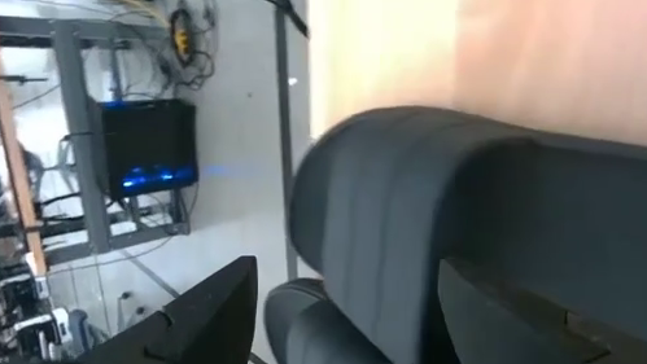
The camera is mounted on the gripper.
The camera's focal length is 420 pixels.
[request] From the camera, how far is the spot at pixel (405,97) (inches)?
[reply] 7.9 inches
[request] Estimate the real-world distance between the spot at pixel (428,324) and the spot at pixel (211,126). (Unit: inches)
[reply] 83.5 inches
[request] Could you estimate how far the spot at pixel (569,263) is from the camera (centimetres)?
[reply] 13.4 centimetres
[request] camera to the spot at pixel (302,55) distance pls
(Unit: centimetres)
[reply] 156.0 centimetres
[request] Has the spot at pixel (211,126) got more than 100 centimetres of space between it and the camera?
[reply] Yes
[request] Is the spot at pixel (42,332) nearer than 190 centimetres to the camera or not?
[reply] No
